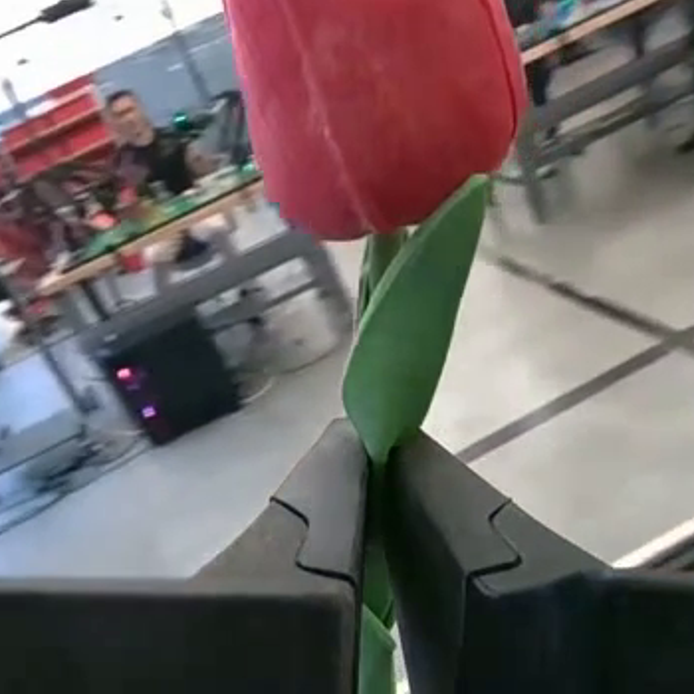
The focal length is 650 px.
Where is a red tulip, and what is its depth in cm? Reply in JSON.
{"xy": [379, 70], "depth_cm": 8.1}
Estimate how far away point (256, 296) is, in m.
3.687
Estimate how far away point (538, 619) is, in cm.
4.8
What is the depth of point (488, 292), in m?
3.142
